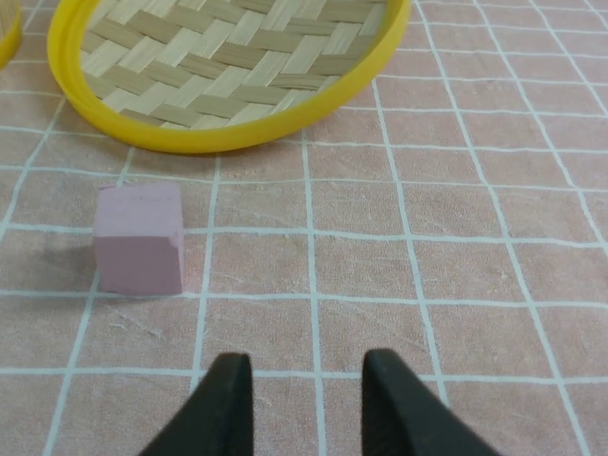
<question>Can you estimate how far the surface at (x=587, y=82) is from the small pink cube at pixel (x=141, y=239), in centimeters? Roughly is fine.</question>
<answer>33 cm</answer>
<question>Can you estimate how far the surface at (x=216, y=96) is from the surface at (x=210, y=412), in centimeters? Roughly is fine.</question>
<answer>32 cm</answer>
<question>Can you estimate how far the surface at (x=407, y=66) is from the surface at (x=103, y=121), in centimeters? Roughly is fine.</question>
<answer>21 cm</answer>
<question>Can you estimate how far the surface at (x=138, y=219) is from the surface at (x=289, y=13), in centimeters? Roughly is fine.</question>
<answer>21 cm</answer>
